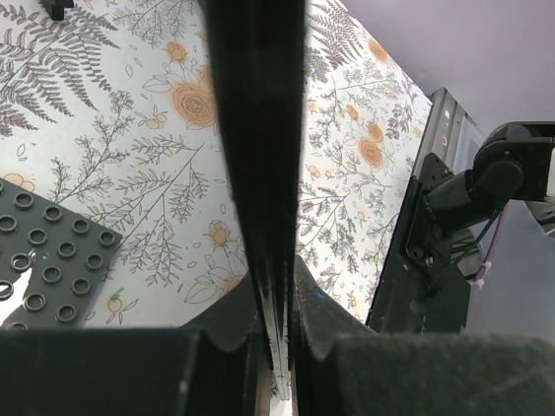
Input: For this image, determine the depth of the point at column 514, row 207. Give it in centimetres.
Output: 64.3 centimetres
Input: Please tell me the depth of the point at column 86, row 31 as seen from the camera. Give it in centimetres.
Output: 30.0 centimetres
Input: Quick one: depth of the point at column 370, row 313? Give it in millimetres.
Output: 350 millimetres
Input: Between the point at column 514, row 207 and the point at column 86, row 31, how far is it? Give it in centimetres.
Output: 66.1 centimetres
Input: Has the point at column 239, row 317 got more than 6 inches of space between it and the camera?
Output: no
